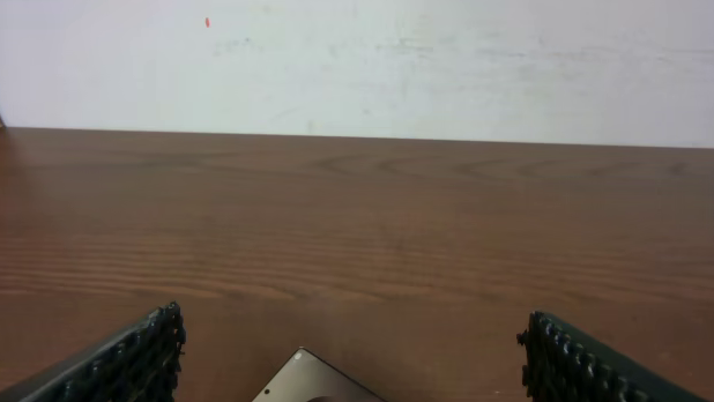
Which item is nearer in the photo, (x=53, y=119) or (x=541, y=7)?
(x=541, y=7)

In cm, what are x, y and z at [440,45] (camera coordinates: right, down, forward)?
(12.3, -22.8, 54.7)

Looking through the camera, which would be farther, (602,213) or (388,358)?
(602,213)

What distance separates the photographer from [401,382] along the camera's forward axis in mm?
261

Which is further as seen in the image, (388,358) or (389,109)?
(389,109)

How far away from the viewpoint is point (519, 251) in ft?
1.266

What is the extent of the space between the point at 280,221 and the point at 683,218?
1.606 ft

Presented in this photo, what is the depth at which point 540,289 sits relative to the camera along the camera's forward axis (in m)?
0.342

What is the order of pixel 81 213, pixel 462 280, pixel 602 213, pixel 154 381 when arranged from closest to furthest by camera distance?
pixel 154 381 < pixel 462 280 < pixel 81 213 < pixel 602 213

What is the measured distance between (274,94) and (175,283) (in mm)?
346

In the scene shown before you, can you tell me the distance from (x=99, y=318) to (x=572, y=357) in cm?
33.7

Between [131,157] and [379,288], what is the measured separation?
41.3cm

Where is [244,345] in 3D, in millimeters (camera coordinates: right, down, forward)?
(-84, 108, 280)

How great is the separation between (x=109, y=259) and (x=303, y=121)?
0.344 meters

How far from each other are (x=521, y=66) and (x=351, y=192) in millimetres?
335

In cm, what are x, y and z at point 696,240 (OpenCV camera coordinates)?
(38.4, 4.5, 41.4)

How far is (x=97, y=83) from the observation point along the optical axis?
56.7 centimetres

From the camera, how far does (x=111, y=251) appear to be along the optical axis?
1.187 ft

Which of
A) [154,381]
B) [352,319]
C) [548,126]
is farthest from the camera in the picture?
[548,126]

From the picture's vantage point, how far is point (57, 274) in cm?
33.4

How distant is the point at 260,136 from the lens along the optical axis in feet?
1.991

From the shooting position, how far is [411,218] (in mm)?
429

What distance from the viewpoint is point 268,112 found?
1.955 ft
